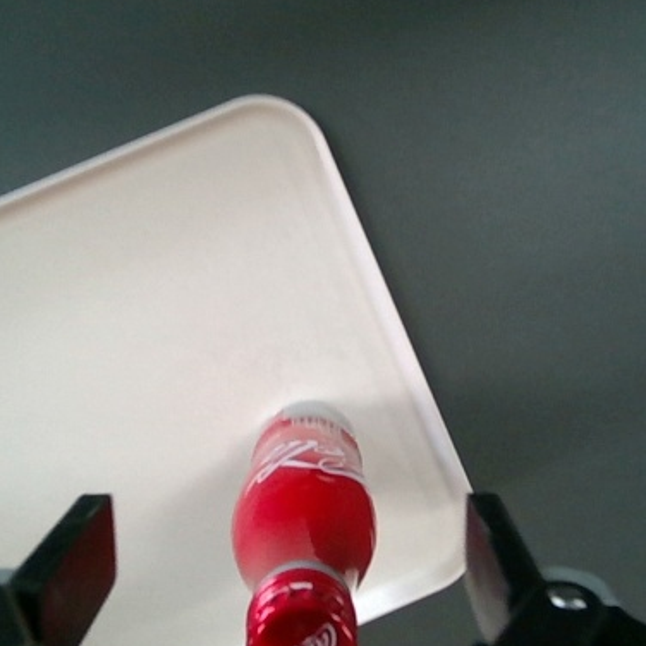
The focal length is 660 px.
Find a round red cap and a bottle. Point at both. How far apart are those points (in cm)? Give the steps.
Round red cap: pixel (303, 626), depth ≈ 17.0 cm
Bottle: pixel (303, 519), depth ≈ 21.3 cm
Offset in the image plane ≈ 1.2 cm
Depth offset = 21.3 − 17.0 = 4.3 cm
Straight-line distance = √(offset in the image plane² + depth offset²) = √(1.2² + 4.3²) = 4.5 cm
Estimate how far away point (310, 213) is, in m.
0.340
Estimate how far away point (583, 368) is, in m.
0.347
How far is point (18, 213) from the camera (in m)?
0.333
